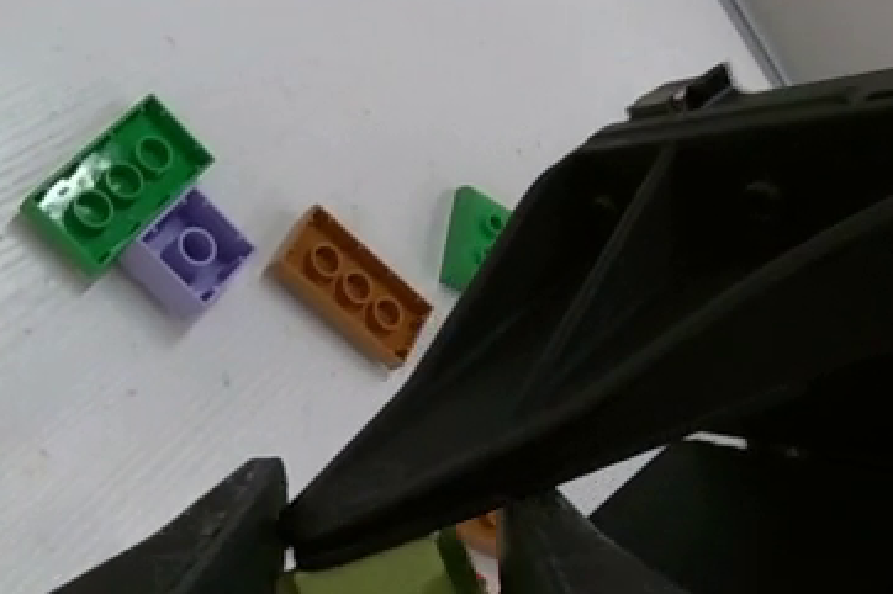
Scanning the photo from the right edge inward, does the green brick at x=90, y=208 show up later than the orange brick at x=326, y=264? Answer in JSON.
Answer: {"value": "yes"}
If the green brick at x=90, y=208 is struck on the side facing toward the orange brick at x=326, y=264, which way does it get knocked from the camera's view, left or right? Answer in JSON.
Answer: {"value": "left"}
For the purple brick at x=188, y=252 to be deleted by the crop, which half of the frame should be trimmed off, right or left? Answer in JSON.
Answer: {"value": "left"}
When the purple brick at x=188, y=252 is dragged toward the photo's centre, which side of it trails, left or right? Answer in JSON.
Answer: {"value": "left"}
